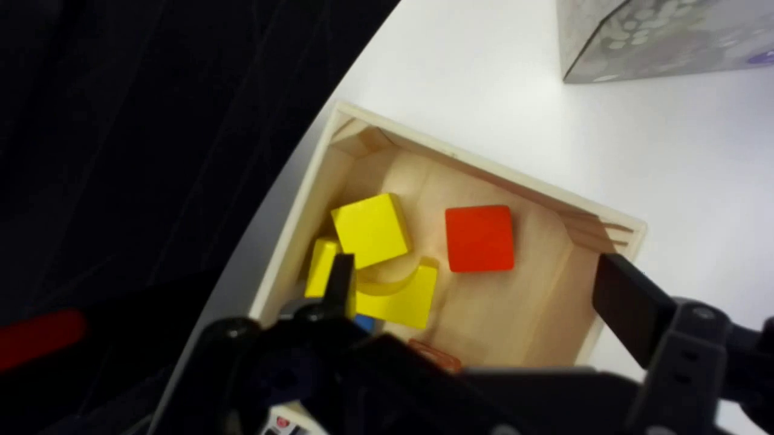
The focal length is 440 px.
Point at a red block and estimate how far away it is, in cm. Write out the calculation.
Pixel: (481, 238)
Endpoints: (477, 206), (482, 272)
Apparent span = √((482 − 477)² + (272 − 206)²) = 66 px
Real span ≈ 3.0 cm
Depth = focal length × real span ÷ apparent span = 440 × 3.0 ÷ 66 = 20.0 cm
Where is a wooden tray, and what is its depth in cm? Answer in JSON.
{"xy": [450, 151], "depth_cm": 16.9}
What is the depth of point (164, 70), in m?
1.07
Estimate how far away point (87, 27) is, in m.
1.10
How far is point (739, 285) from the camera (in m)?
0.22
